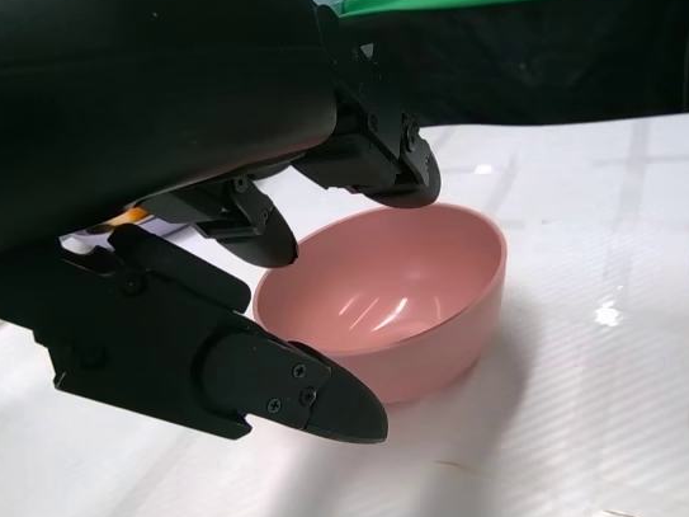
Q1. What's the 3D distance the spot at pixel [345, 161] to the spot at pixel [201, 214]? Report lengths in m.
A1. ~0.041 meters

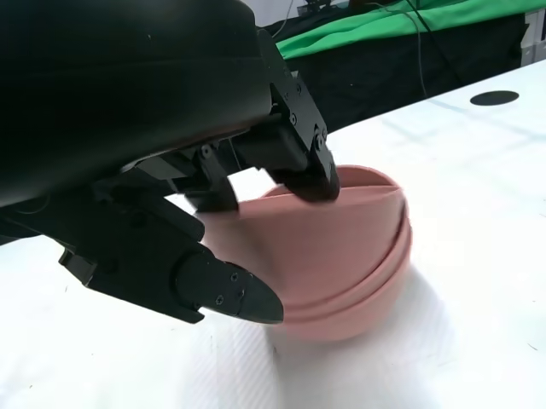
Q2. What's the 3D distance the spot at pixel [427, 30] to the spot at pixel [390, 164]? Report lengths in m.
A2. ~0.537 meters

